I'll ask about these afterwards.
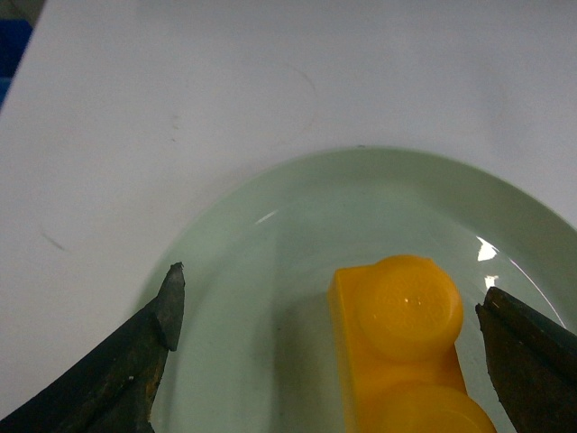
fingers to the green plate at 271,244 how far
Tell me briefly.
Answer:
About 0.06 m straight-line.
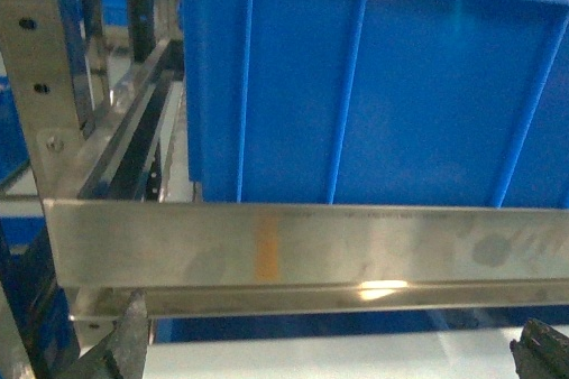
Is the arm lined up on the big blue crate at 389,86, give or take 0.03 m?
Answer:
no
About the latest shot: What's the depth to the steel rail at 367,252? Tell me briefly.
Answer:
About 0.34 m from the camera.
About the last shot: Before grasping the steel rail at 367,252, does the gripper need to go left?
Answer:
no
